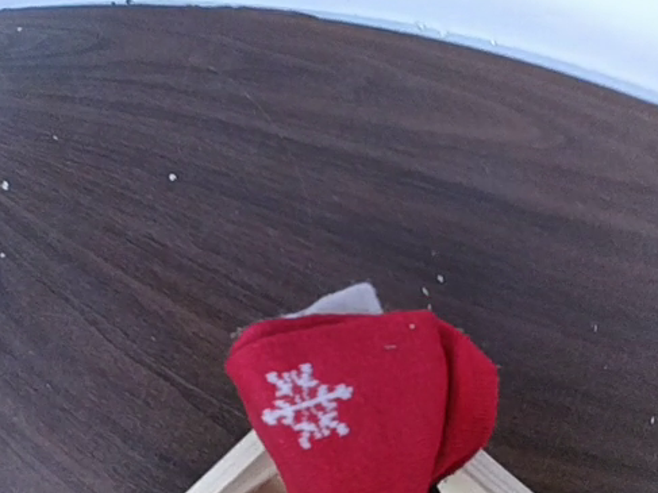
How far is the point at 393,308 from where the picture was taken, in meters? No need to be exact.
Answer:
0.18 meters
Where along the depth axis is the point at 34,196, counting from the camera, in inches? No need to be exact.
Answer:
10 inches
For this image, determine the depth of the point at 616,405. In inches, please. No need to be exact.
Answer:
6 inches
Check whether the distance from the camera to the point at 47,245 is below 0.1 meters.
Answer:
No
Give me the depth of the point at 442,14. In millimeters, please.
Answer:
242 millimeters
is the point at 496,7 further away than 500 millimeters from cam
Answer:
No
